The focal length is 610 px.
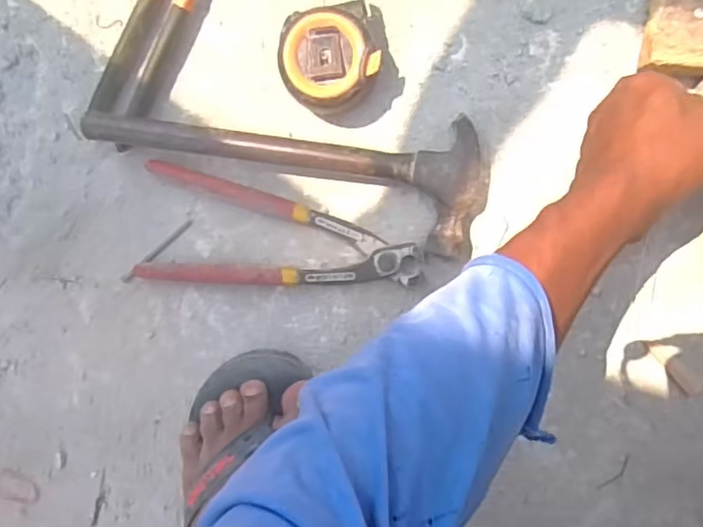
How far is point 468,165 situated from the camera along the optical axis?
41.3cm

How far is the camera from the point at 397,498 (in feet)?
0.721

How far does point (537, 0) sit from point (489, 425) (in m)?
0.314

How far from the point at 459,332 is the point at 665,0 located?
0.274 meters

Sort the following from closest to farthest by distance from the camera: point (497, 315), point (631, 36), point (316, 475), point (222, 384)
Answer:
point (316, 475) → point (497, 315) → point (631, 36) → point (222, 384)

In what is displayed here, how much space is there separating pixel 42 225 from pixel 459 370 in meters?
0.389

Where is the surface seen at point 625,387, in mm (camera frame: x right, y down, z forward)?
(196, 89, 436)

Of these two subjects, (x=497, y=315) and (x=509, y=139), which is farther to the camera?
(x=509, y=139)

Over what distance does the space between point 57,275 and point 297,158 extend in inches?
8.85

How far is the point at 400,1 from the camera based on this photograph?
0.434 meters

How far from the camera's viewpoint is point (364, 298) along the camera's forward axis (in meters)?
0.459

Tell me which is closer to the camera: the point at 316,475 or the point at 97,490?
the point at 316,475

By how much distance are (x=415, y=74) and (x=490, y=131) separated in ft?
0.222

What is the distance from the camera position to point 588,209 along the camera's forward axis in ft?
0.948

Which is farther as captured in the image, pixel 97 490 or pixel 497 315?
pixel 97 490

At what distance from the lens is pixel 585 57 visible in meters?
0.420

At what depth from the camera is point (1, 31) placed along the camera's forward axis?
0.481 meters

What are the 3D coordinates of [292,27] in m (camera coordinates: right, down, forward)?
(-0.039, -0.158, 0.408)

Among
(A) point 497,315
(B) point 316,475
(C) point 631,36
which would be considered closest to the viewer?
(B) point 316,475

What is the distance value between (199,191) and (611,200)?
289 millimetres

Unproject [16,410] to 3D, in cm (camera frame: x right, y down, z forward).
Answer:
(-28.1, 12.4, 51.0)

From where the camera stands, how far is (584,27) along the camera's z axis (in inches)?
16.46

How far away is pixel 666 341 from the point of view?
42.9cm
